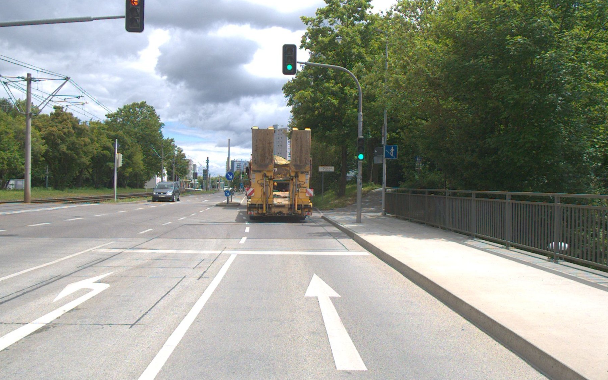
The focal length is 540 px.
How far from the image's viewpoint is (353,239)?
15.4 meters

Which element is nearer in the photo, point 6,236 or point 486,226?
point 486,226

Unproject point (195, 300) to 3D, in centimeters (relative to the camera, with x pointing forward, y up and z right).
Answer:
(735, -143, -148)

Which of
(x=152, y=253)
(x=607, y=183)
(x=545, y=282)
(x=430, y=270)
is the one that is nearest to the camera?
(x=545, y=282)

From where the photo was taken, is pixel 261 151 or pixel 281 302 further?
pixel 261 151

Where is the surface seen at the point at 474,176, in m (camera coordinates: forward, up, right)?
(18.55, 0.46, 5.84)

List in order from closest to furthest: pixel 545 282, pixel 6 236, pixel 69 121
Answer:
pixel 545 282, pixel 6 236, pixel 69 121

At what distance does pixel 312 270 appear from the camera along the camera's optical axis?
985 cm

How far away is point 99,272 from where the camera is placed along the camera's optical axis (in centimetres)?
940

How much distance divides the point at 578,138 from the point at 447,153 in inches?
181

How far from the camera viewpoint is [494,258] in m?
10.3

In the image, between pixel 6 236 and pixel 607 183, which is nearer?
pixel 6 236

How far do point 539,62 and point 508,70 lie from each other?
2.38 metres

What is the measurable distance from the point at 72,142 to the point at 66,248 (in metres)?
46.9

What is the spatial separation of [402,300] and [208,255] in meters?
5.59

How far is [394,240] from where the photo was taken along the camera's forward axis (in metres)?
13.4

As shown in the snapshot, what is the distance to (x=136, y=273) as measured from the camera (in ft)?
30.8

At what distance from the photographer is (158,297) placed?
24.1 feet

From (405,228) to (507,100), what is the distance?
15.7ft

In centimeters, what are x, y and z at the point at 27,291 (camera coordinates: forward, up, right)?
(774, -138, -395)

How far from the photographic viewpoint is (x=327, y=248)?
1334 centimetres

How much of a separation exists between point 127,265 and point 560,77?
11777 mm

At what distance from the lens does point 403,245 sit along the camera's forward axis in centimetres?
1259
